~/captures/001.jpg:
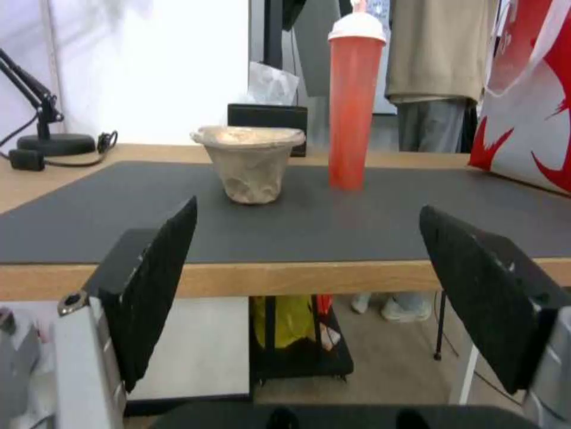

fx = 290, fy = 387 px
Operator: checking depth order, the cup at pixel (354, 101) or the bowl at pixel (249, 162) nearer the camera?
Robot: the bowl
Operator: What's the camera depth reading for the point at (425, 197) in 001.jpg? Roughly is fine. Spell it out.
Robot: forty-five centimetres
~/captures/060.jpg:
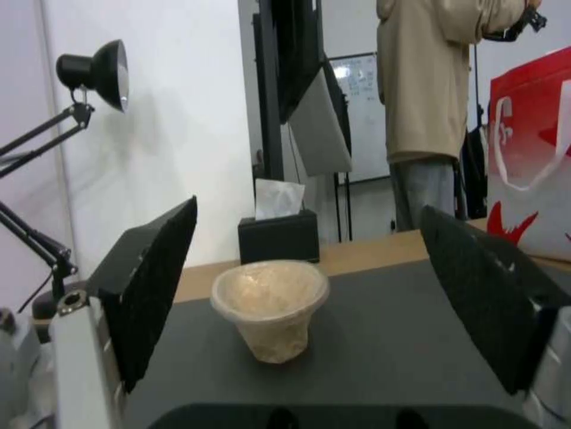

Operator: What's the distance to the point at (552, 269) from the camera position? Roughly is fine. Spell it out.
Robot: fifty centimetres
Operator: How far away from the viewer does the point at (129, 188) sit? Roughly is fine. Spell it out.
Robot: eighty-four centimetres
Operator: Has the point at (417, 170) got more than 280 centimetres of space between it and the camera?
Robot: no
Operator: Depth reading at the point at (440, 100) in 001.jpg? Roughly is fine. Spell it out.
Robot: one hundred twenty-one centimetres
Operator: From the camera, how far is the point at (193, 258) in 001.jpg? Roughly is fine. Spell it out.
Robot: twenty-six centimetres
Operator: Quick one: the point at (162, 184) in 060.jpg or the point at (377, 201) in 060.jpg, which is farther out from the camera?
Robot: the point at (377, 201) in 060.jpg
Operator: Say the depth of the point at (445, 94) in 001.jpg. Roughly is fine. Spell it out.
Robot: one hundred nineteen centimetres
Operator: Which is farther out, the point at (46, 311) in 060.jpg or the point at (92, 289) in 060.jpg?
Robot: the point at (46, 311) in 060.jpg
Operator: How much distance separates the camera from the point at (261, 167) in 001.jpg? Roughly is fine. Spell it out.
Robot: thirty-five centimetres
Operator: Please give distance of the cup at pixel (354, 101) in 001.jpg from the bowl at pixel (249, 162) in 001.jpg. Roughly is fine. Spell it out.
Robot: nineteen centimetres
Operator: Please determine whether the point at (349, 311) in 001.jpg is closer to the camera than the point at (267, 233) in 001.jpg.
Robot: no
